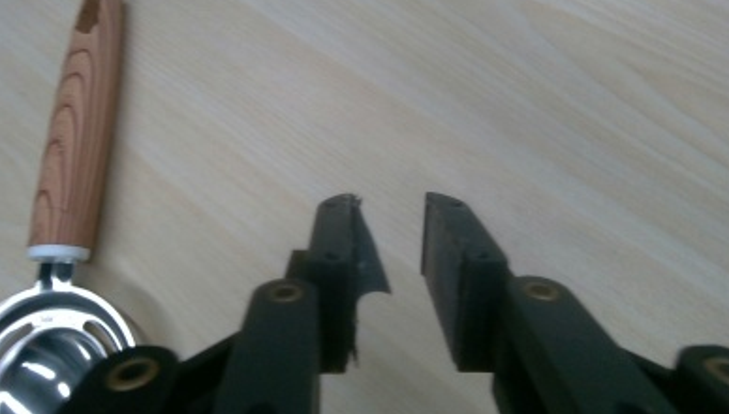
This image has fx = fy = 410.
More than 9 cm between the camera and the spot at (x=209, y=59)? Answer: Yes.
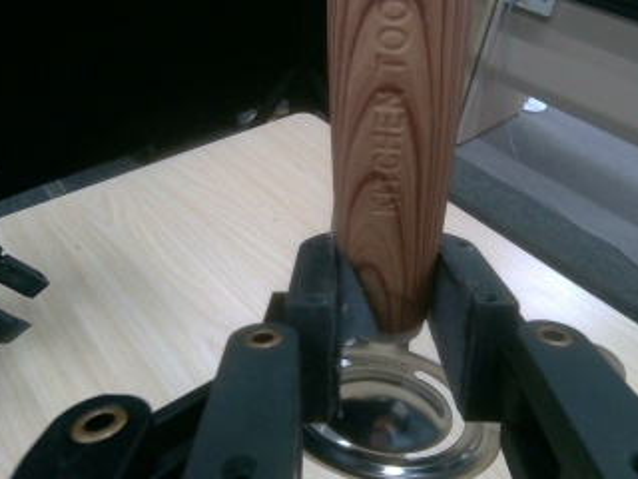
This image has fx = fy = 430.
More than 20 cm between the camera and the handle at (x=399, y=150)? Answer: No.
